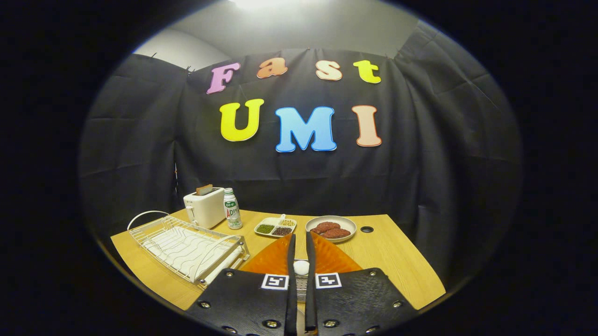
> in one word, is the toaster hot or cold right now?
unknown
> Find the distance between the round plate at [331, 228] and the camera. Report lengths in m. No need to be exact. Leave out the unit.
0.57
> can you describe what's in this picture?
a fisheye view from a gripper shows a wooden table with a toaster, a bottle, a wire rack and plates of food, in front of a black curtain with colorful letters spelling fast umi.
> What's the depth of the spot at [389, 230] in this frame (m)? No need to be exact. Leave out the unit.
0.52
> How far away from the viewer does the small bottle at [232, 209] sit (m)? No need to be exact. Leave out the unit.
0.55
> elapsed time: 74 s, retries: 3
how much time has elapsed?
74 seconds
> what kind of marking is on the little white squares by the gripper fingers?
they have black, blocky square patterns that look like printed tracking tags.
> Which one is closer to the lens, the white toaster at [204, 207] or the wooden table at [392, 261], in this image?
wooden table
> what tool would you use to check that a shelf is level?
a spirit level
